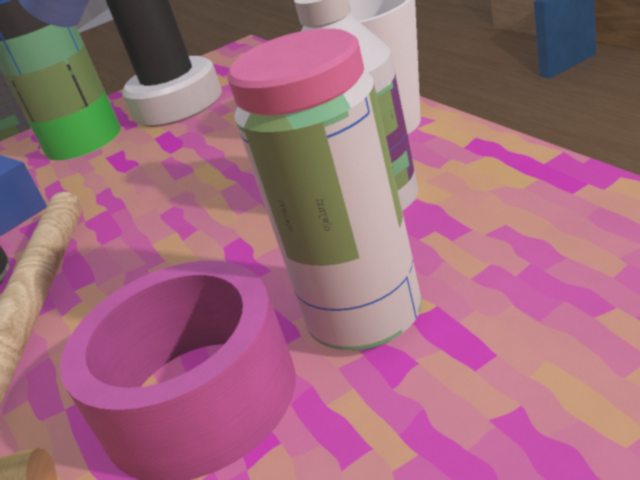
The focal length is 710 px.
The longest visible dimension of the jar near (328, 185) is 15.0 centimetres.
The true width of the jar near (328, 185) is 5.9 centimetres.
